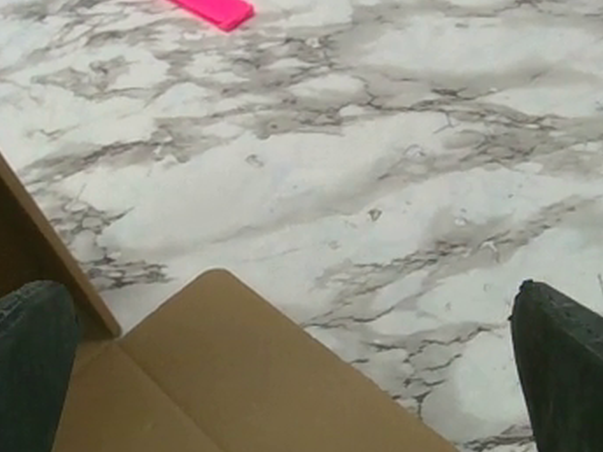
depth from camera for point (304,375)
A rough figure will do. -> 13 in.
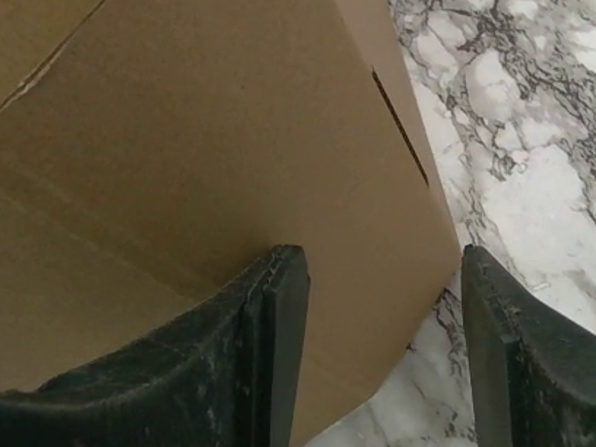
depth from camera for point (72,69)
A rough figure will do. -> 4 in.
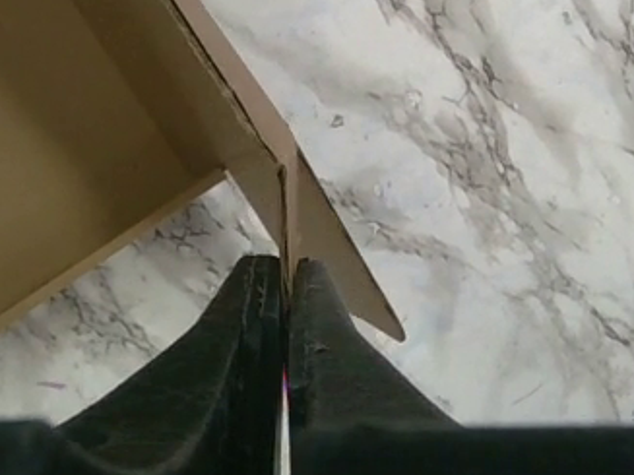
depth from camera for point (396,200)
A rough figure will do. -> 17 in.
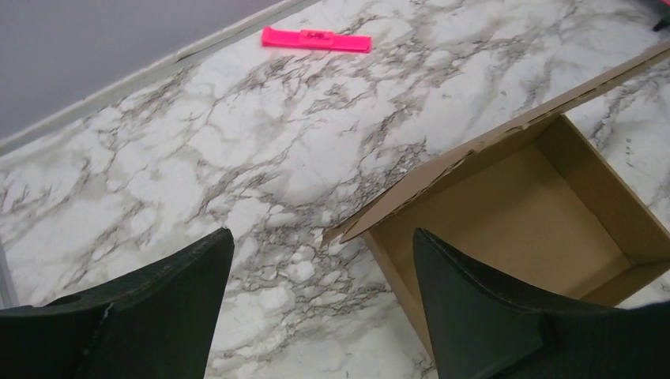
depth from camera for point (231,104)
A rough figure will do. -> 18 in.
